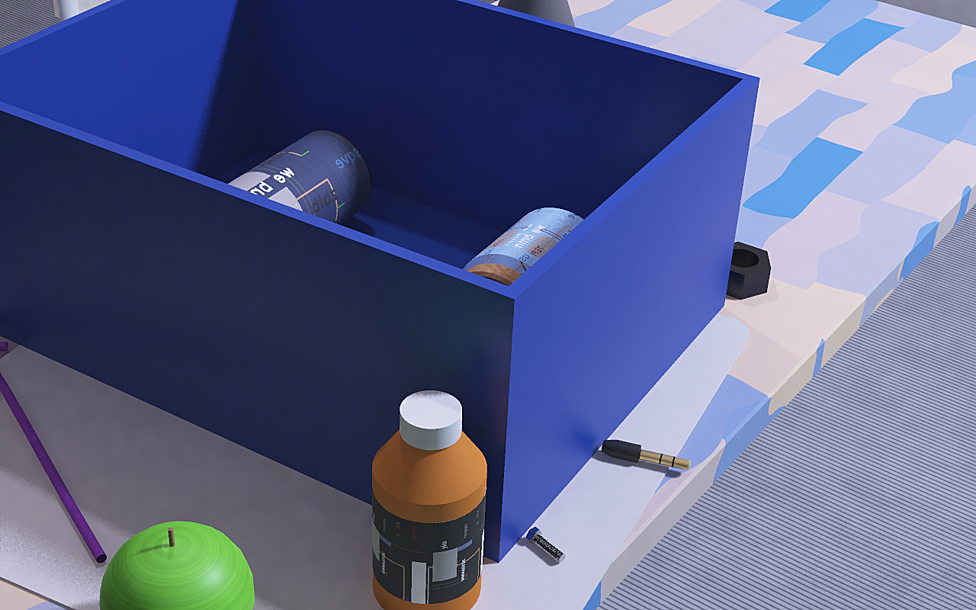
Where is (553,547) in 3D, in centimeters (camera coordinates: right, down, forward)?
(3.5, 13.0, 78.7)

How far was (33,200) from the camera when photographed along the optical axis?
2.796 feet

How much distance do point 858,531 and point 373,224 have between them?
1291 millimetres

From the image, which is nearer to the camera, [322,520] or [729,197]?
[322,520]

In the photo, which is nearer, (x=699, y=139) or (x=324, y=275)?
(x=324, y=275)

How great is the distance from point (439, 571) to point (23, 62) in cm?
42.6

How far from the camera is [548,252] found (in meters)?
0.73

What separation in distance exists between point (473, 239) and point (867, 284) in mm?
281

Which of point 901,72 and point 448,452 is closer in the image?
point 448,452

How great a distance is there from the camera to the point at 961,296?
2664 millimetres

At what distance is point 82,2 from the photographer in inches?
82.51

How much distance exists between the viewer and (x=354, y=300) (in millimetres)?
748

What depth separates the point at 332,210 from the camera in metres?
1.01

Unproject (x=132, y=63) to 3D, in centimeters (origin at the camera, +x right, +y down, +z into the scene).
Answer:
(-24.1, -16.3, 99.2)

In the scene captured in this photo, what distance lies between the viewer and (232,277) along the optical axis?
790mm

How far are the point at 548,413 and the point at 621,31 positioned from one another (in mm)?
693

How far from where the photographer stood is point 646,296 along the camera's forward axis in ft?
2.80
